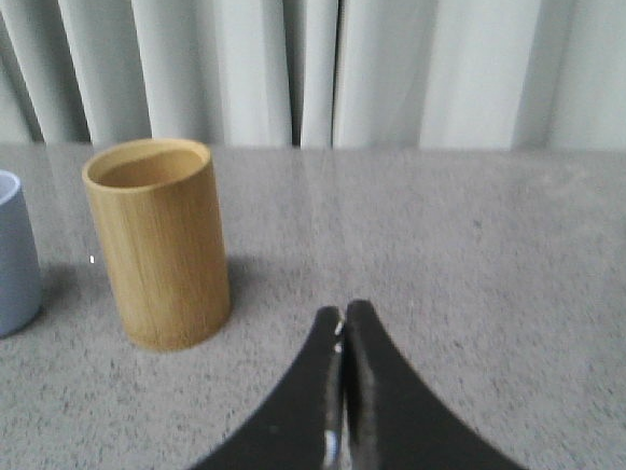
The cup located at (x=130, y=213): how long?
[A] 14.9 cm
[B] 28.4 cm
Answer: A
